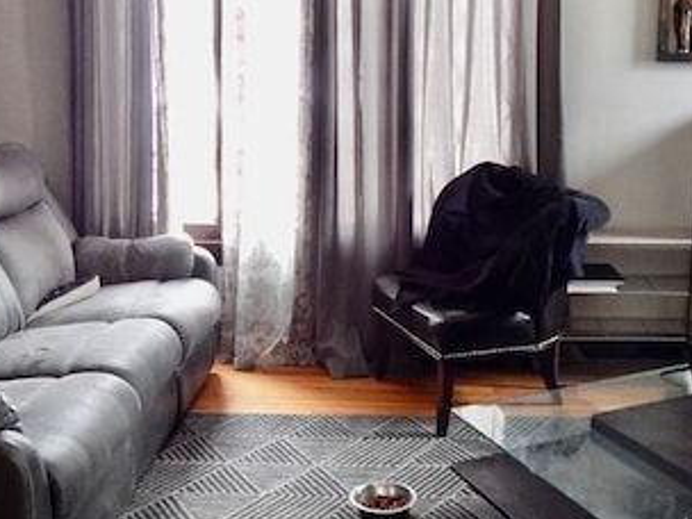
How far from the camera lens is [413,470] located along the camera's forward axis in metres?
3.12

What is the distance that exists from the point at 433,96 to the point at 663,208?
117cm

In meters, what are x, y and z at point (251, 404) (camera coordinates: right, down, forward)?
(-0.38, 0.58, 3.71)

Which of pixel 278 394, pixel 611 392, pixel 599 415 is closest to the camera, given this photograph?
pixel 599 415

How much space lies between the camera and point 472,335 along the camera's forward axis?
3.40 m

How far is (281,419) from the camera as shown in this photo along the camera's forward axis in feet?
11.6

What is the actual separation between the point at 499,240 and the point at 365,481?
1.13 m

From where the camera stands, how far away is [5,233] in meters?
3.51

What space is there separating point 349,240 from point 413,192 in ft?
1.16

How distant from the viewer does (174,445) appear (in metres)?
3.33

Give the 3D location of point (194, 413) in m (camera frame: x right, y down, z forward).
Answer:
(-0.59, 0.60, 3.61)

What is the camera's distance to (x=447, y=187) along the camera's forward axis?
380 cm

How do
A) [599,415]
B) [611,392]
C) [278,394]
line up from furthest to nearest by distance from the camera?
[278,394] → [611,392] → [599,415]

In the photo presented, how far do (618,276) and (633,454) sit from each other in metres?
1.54

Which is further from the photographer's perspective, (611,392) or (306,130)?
(306,130)

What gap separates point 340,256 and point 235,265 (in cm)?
48

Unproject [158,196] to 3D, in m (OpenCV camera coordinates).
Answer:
(-0.83, -0.28, 4.05)

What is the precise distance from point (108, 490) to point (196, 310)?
1033mm

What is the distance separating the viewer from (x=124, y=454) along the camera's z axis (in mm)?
2650

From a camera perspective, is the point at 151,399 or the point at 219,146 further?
the point at 219,146

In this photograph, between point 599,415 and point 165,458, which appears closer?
point 599,415

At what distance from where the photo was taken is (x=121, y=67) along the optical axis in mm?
3940

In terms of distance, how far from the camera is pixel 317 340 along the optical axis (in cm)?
410
